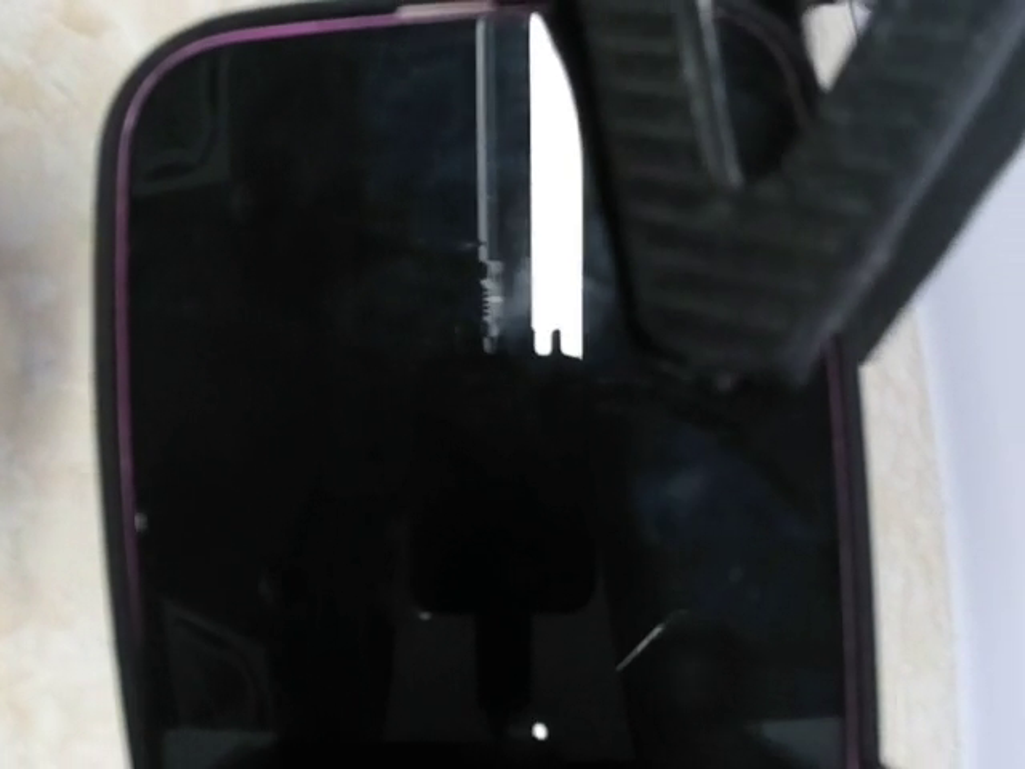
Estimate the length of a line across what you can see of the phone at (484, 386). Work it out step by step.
Physical size ≈ 7.1 cm
Edges: (100, 386), (856, 386)
Size in pixels = 856 - 100 = 756 px
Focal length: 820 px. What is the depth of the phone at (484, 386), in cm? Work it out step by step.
Distance = focal length · physical size / size in pixels = 820 · 7.1 / 756 = 7.7 cm
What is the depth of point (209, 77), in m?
0.074
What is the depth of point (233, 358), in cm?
7.3
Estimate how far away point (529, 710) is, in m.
0.073
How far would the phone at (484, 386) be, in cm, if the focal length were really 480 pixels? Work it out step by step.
Distance = focal length · physical size / size in pixels = 480 · 7.1 / 756 = 4.5 cm
